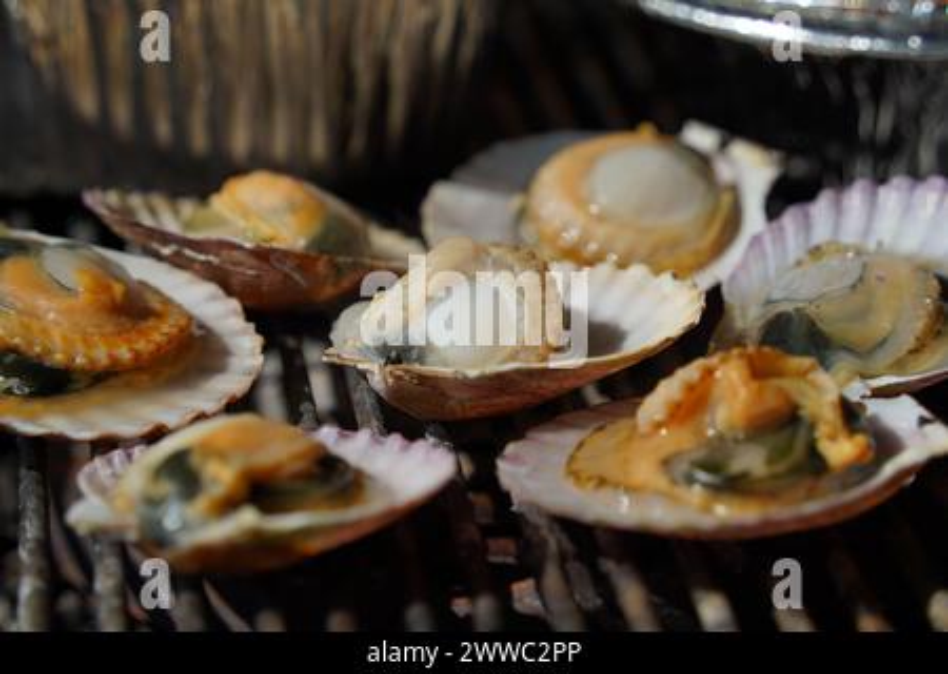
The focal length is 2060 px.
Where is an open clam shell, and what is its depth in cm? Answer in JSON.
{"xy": [283, 531], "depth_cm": 40.8}
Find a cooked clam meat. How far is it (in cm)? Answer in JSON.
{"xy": [732, 437], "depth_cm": 43.5}
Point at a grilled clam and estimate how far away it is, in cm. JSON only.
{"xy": [258, 491], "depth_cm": 41.9}
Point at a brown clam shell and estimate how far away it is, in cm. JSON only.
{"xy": [542, 382], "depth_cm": 46.5}
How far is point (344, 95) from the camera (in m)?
0.605
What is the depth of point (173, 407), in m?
0.475
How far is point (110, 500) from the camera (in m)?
0.422
